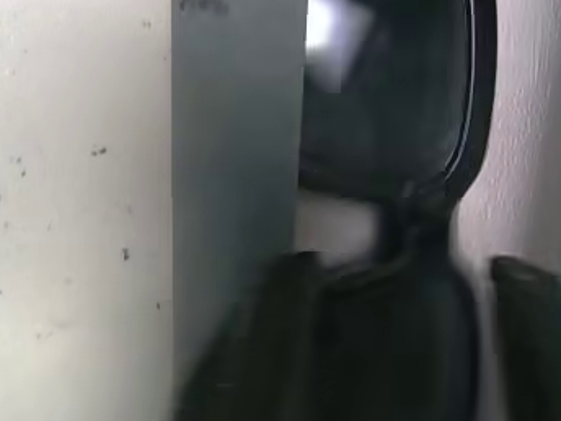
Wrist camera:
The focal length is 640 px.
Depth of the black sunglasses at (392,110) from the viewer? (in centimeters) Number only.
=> 13.6
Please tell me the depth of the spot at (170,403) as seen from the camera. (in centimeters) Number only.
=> 15.3
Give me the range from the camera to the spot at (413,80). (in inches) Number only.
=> 5.3
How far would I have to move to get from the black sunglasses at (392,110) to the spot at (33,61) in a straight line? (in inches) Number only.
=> 2.8
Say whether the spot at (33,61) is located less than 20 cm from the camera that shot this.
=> Yes
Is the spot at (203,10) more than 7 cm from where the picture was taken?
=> Yes
